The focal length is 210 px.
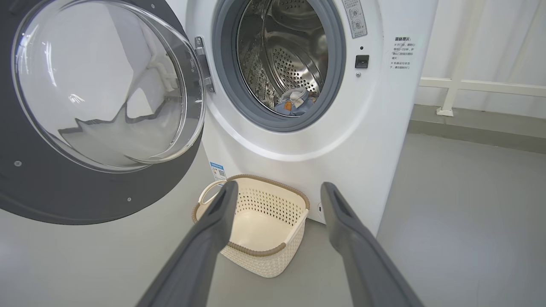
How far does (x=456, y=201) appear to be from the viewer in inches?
25.03

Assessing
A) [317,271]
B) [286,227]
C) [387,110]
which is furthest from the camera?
[286,227]

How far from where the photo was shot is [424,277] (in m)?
0.46

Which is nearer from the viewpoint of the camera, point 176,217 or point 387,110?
point 387,110

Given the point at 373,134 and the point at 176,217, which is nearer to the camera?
the point at 373,134

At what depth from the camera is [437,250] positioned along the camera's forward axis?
1.667ft

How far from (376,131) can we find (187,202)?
66.7cm

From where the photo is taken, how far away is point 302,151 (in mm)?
522

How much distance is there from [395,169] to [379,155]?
0.135ft

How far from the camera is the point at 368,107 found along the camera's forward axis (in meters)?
0.38

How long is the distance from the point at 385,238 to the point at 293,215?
24.9 centimetres

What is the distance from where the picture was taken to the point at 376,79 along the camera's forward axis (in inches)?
14.12

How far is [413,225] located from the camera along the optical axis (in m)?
0.58

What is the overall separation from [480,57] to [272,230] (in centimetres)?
109.1

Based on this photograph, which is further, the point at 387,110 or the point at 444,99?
the point at 444,99

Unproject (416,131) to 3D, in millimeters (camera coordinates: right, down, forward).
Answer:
(682, -97, 984)

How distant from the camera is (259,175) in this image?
63.0 cm

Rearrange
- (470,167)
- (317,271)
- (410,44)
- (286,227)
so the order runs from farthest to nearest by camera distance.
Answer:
1. (470,167)
2. (286,227)
3. (317,271)
4. (410,44)

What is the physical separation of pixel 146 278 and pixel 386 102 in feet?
2.22

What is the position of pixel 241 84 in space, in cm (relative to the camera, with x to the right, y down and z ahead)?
(-8.3, -18.1, 56.9)

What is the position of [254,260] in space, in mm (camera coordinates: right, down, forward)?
(-37, 220, 425)

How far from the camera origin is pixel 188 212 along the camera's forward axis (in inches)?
28.12

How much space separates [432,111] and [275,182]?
887 mm
